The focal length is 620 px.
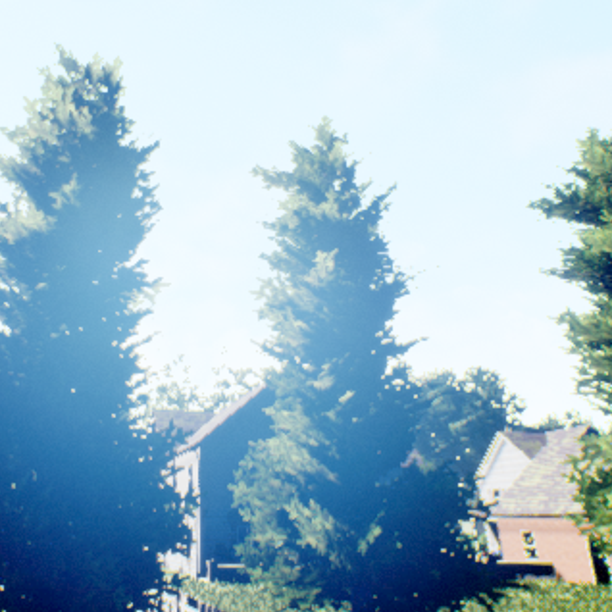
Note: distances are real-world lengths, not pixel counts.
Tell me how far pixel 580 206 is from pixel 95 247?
14878 millimetres

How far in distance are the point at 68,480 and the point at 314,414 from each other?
562 centimetres

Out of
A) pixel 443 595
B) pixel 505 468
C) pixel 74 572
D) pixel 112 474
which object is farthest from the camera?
pixel 505 468

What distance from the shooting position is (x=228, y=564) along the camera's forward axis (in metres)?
32.1

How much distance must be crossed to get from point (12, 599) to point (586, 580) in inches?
1422

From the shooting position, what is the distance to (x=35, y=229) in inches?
407

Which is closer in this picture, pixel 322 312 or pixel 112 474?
pixel 112 474

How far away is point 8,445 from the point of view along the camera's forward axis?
10.0 meters

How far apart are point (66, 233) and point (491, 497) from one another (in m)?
64.3

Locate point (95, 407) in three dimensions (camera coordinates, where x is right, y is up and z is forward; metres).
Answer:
(-3.88, -1.82, 10.88)

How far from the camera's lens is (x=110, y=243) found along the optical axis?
467 inches

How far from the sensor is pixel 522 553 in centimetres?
4156

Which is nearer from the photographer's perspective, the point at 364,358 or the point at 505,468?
the point at 364,358

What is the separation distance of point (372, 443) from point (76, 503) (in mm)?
6413

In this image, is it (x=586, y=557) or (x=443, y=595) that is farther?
(x=586, y=557)

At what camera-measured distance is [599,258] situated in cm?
1945

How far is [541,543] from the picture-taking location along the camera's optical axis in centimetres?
4020

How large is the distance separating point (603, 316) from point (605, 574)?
2512 centimetres

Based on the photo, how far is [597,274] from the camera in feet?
64.1

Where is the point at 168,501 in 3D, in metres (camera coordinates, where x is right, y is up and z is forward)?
(-2.53, -3.44, 11.05)

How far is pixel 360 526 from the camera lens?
13706 millimetres

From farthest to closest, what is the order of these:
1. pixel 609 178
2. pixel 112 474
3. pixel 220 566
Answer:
pixel 220 566 > pixel 609 178 > pixel 112 474

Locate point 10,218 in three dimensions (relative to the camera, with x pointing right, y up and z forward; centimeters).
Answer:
(-521, 153, 1001)
